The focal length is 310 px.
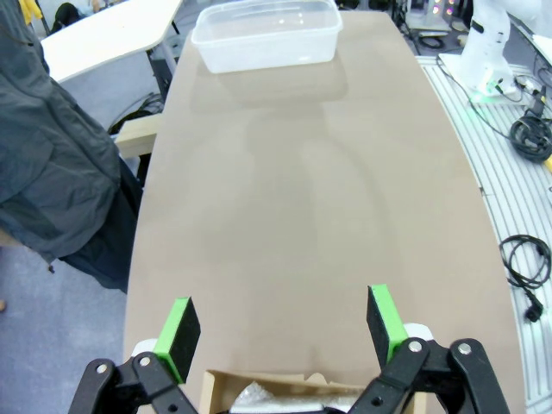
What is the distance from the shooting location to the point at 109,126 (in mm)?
2041

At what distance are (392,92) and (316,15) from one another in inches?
12.24

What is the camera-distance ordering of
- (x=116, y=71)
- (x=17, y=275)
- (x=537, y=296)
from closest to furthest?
(x=537, y=296) < (x=17, y=275) < (x=116, y=71)

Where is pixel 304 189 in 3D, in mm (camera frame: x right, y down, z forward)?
(42, -37, 505)

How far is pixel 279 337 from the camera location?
0.399 metres

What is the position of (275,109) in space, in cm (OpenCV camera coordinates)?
(-0.5, -20.2, 59.8)

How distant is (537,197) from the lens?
0.589m

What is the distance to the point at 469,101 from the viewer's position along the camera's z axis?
73.4 centimetres

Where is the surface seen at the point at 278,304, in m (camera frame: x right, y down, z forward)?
(0.000, 0.128, 0.421)

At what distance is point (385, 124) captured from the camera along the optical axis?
555mm

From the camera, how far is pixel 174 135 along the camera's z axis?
0.596m

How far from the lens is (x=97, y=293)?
1.457m

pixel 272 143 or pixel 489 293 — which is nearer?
pixel 489 293

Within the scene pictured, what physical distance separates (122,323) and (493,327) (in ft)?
5.062

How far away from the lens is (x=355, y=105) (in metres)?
0.584

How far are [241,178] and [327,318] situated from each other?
0.876 feet

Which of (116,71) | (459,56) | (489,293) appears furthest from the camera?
(116,71)

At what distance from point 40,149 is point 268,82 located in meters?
0.491

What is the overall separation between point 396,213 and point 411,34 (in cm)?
244.8

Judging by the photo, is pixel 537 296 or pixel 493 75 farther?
pixel 493 75

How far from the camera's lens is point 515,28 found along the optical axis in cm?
205.8

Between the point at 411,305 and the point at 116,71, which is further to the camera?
the point at 116,71

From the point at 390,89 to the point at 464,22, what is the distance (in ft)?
9.177
